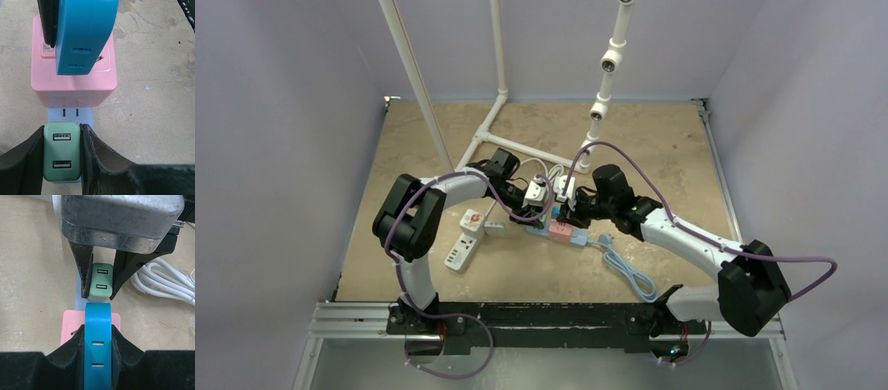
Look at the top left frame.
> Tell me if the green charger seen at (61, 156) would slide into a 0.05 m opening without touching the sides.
Yes.
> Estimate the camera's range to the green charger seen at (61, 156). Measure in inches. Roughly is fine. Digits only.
5
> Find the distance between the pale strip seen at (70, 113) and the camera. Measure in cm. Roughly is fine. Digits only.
17
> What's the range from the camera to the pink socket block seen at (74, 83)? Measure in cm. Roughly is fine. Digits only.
12
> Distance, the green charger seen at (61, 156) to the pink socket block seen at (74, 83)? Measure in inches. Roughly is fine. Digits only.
2
